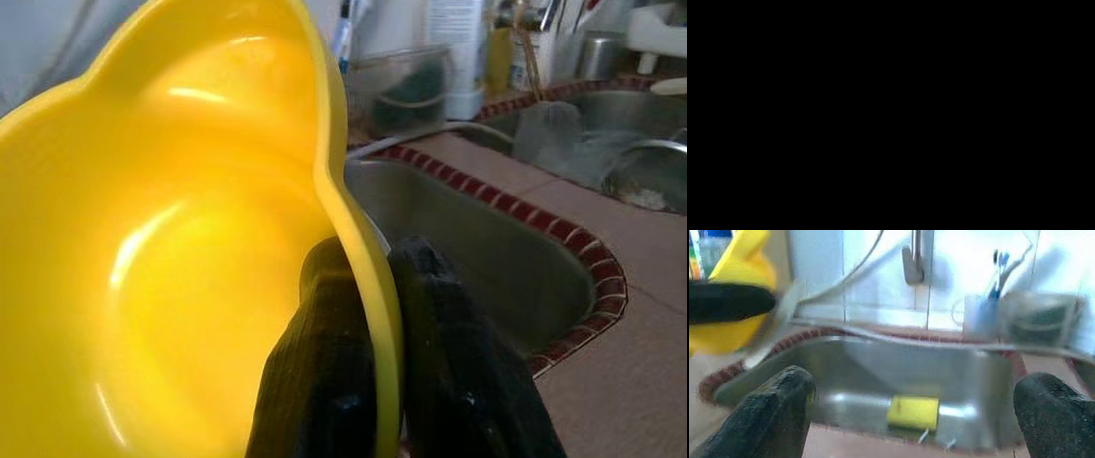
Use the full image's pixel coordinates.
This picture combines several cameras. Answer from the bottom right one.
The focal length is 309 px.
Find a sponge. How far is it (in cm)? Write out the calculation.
Pixel: (913, 413)
Endpoints: (888, 411), (938, 416)
Apparent size = sqrt((938 - 888)**2 + (416 - 411)**2) = 50 px
Actual size ~ 9.7 cm
Distance from the camera = focal length * actual size / apparent size = 309 * 9.7 / 50 = 59.9 cm
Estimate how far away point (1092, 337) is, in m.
0.49
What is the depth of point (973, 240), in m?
0.58
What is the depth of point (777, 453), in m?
0.07
